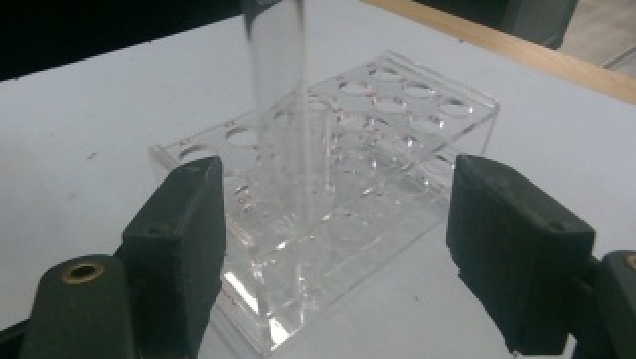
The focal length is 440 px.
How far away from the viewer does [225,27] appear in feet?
1.549

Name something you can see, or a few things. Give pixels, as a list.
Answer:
- acrylic rack (354, 172)
- held tube (277, 21)

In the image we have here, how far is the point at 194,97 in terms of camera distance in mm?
363

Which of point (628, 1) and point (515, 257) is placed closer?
point (515, 257)

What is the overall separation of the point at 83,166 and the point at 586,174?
339 mm

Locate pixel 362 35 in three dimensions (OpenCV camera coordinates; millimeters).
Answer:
(46, -151, 464)

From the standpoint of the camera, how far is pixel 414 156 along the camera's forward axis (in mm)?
196

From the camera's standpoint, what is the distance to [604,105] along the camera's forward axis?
36.8cm

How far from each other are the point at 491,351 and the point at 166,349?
171 millimetres

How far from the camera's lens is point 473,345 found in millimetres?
202

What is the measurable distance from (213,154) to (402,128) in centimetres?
9.1

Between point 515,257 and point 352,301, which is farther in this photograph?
point 352,301

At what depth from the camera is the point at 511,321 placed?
0.080 meters

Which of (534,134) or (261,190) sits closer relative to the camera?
(261,190)

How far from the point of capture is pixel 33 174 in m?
0.285

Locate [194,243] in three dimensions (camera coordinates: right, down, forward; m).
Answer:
(-0.022, 0.011, 0.077)

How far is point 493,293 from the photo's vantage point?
0.085 metres

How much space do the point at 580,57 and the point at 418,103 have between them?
2.231m
